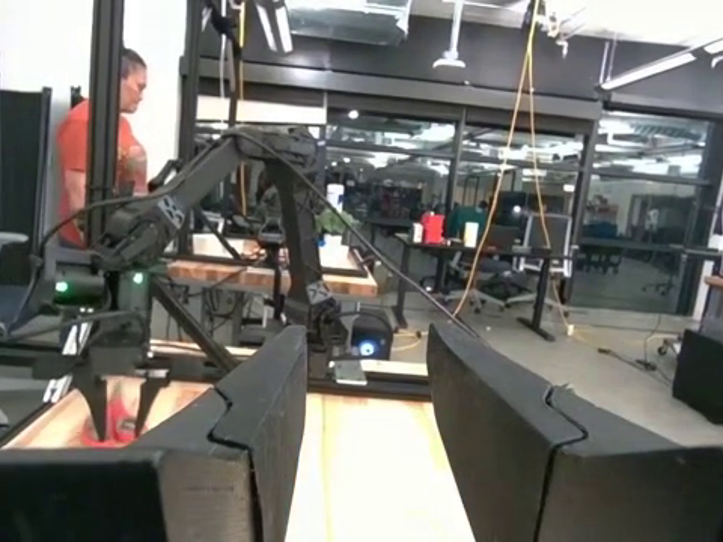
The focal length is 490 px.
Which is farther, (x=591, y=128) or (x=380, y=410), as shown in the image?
(x=591, y=128)

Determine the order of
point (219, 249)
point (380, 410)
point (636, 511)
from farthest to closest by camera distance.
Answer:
point (219, 249)
point (380, 410)
point (636, 511)

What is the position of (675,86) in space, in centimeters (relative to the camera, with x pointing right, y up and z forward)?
(294.4, 173.6, 476.7)

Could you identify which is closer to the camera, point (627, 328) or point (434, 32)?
point (434, 32)

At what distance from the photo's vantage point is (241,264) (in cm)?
188.0

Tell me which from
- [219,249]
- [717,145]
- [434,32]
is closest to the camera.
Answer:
[219,249]

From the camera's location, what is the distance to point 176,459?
0.124ft

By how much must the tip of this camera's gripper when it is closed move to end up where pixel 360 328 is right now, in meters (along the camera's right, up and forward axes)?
(-0.012, -0.279, 2.427)

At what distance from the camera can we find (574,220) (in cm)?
506.9

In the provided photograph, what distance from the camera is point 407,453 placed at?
649 mm

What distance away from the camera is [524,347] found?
13.809 feet

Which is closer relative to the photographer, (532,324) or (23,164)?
(23,164)

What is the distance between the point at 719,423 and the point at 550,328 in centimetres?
176.7

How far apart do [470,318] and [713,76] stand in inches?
124.88

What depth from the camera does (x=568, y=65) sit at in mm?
4734

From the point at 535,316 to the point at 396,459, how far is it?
4.438m

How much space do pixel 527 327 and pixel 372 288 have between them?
3.441 m

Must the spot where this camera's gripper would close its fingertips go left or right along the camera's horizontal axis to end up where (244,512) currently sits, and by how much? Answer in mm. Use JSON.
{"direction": "left", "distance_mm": 17}

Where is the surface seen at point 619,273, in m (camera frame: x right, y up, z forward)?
(2.675, -0.022, 5.270)

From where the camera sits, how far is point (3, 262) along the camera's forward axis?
8.286 ft

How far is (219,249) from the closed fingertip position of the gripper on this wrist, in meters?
2.023

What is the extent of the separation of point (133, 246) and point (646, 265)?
569.7cm

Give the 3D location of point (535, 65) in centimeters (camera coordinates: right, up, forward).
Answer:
(163.8, 194.7, 472.9)

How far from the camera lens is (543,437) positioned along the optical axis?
63 mm

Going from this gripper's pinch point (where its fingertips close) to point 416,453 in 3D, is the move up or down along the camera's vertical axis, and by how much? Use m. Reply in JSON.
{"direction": "down", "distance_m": 0.222}

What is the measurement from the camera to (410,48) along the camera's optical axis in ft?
15.368

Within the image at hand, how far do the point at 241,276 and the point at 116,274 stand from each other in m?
1.252
